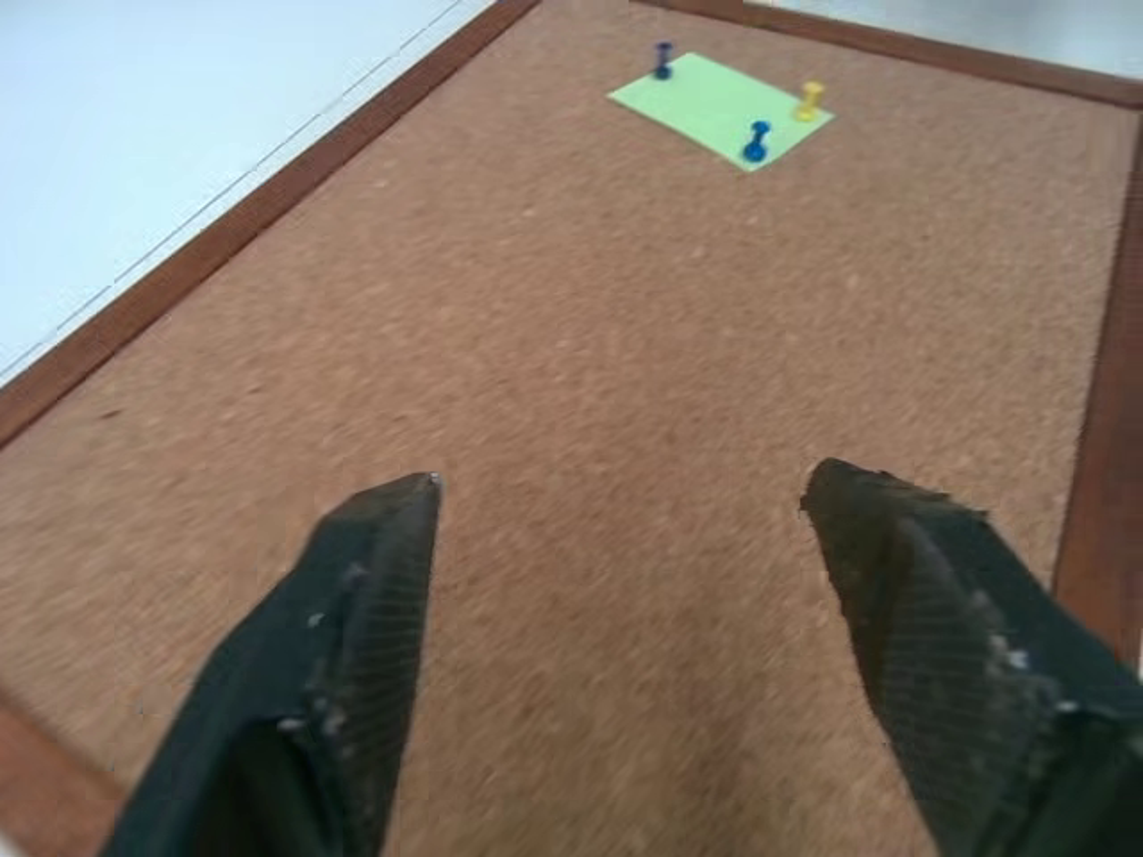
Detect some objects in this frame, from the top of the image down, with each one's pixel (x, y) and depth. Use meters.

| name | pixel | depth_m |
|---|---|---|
| green sticky note | [711, 104] | 0.284 |
| yellow push pin | [808, 108] | 0.274 |
| cork board | [624, 357] | 0.209 |

